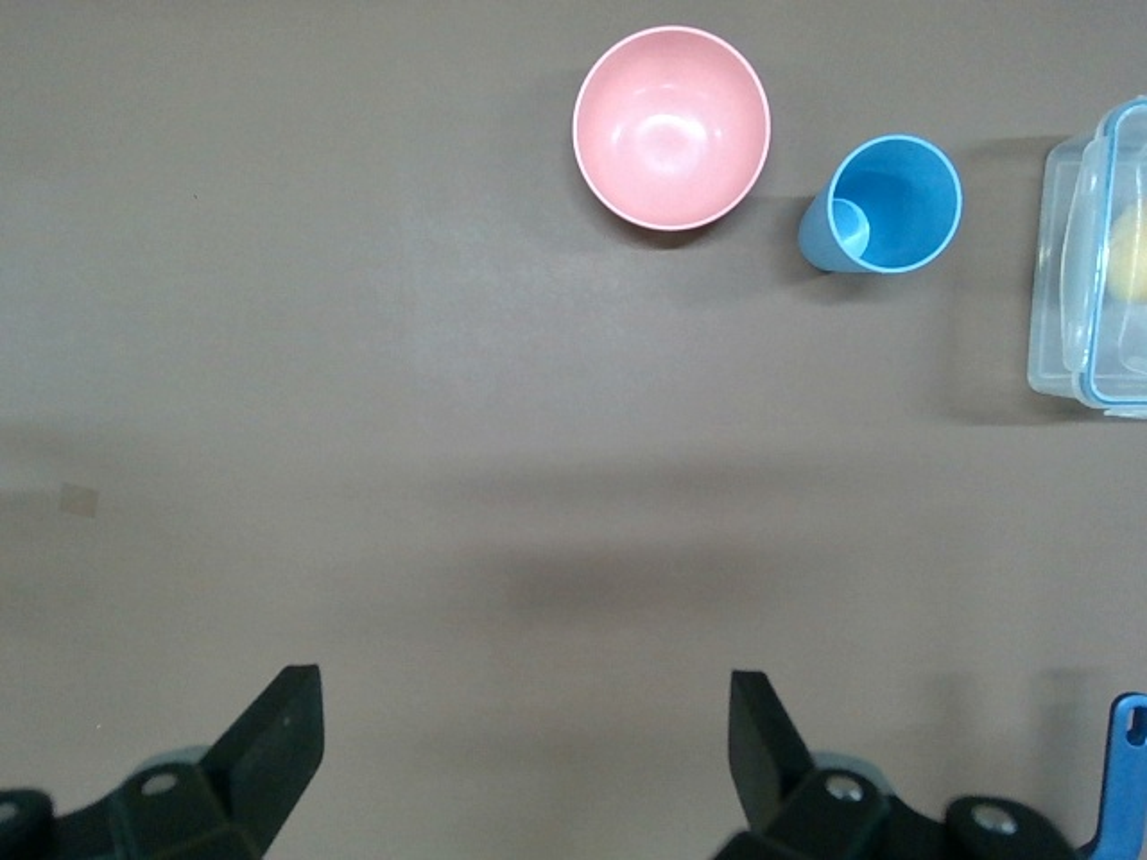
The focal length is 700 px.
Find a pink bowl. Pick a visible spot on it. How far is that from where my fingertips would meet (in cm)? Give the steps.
Where the fingertips would meet: at (532, 685), depth ≈ 16.4 cm
Pink bowl: at (671, 115), depth ≈ 50.9 cm
Forward = object depth − fingertip depth = 50.9 − 16.4 = 34.5 cm
Right of the fingertips ≈ 7.9 cm
Down from the fingertips ≈ -29.4 cm
Distance = √(forward² + right² + down²) = √(34.5² + 7.9² + (-29.4)²) = 46.0 cm
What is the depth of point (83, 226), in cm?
53.4
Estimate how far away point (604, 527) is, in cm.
55.5
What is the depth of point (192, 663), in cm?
57.1
